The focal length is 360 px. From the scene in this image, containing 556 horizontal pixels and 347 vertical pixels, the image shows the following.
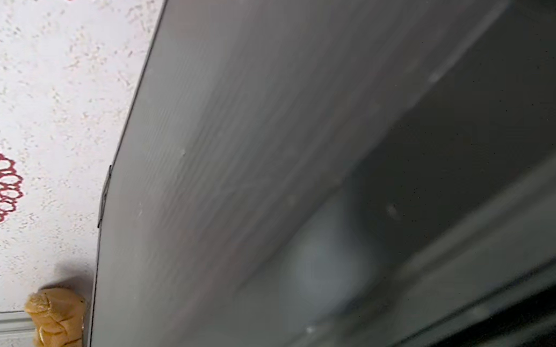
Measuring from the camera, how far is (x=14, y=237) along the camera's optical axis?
503 millimetres

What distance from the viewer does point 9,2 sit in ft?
0.975

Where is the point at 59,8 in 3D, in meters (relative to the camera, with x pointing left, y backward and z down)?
(0.217, -0.322, -0.154)

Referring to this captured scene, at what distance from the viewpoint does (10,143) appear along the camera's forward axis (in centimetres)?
39.2

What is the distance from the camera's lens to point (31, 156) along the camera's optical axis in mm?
419

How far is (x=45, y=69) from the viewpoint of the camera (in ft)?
1.162

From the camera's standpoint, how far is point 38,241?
53.2cm

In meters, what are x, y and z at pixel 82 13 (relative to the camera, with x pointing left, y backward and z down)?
(0.199, -0.336, -0.154)

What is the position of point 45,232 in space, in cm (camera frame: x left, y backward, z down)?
(38.2, -52.3, 9.1)

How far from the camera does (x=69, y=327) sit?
0.538 metres

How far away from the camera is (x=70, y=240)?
22.03 inches

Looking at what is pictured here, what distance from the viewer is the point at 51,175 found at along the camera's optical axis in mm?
452
